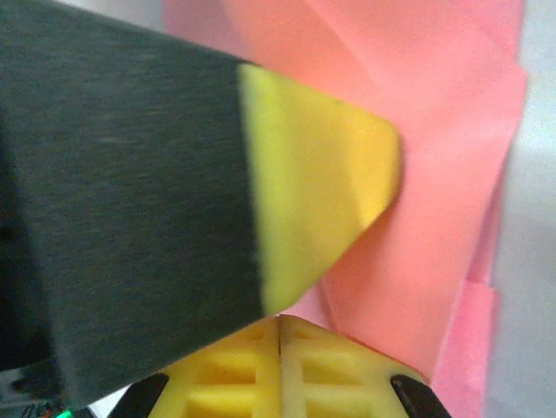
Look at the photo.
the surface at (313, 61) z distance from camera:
3.3 in.
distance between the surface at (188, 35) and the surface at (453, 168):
3.3 in.
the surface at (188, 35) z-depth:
4.3 in.
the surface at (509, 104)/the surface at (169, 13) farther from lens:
The surface at (169, 13).
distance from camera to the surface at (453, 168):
2.7 in.
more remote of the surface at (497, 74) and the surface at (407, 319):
The surface at (407, 319).
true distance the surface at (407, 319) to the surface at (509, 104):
2.0 in.
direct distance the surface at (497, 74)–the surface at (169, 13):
3.8 in.
